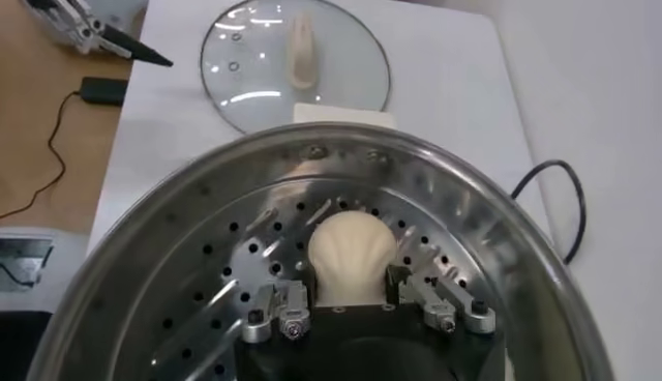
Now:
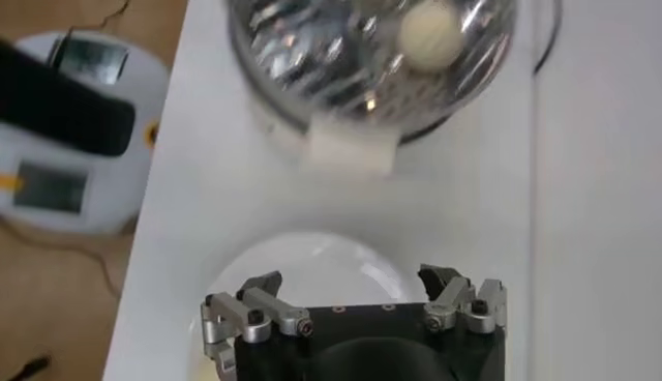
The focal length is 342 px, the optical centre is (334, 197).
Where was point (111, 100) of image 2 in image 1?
[23, 316]
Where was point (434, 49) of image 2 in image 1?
out of view
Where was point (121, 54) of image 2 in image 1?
[46, 247]
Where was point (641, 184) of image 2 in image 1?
out of view
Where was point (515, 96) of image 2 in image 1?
hidden
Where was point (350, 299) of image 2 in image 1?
out of view
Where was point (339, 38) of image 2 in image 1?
out of view
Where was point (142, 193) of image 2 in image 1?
out of view
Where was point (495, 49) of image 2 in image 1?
out of view
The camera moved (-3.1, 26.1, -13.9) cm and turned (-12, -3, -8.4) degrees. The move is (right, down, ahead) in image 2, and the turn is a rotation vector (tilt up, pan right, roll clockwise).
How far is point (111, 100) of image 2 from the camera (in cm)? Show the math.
In image 1: (23, 316)
Lens distortion: small
Without the rotation = (23, 316) rotated by (12, 3, 8.4) degrees = (56, 196)
Disparity in y = 196 − 100 = 96 px
Pixels from centre = 196 − 197 = -1 px
Depth = (focal length × move down − pixels from centre × move ahead) ÷ disparity = (342 × 26.1 − (-1) × (-13.9)) ÷ 96 = (8926.2 − 13.9) ÷ 96 = 8912.3 ÷ 96 = 92.8 cm
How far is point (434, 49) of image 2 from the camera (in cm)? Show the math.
In image 1: out of view, so can't triangulate
Depth by eye ≈ 36.6 cm
